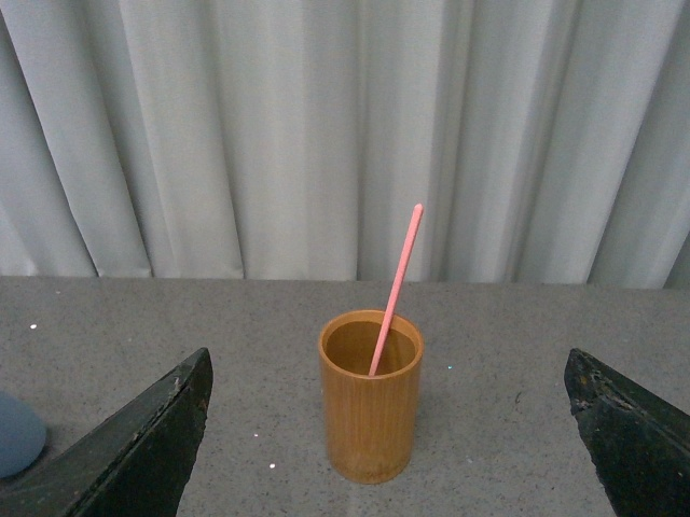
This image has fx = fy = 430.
From the viewpoint of this photo, the chopstick at column 396, row 289 is 0.36 m away.
Seen from the camera, the holder at column 369, row 404 lies at a depth of 0.32 m.
The object referred to as the holder at column 369, row 404 is roughly 0.15 m long.
